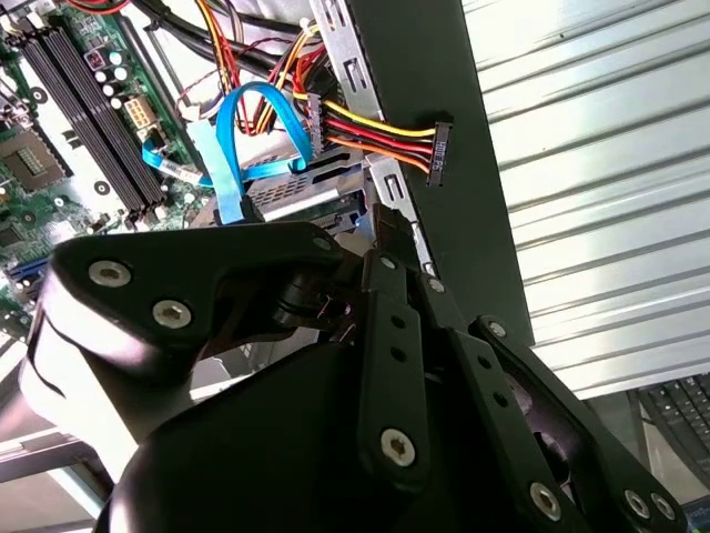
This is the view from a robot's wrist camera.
> Estimate, in the real 3D scene, the distance from the surface at (x=192, y=212) to the surface at (x=666, y=198). Reply in plain English.
~0.398 m
> Camera-to-surface at (x=192, y=212) range? Reply in plain English.
Looks like 0.357 m.
> Compared with the surface at (x=52, y=408), is the surface at (x=460, y=302) closer to the camera?
no
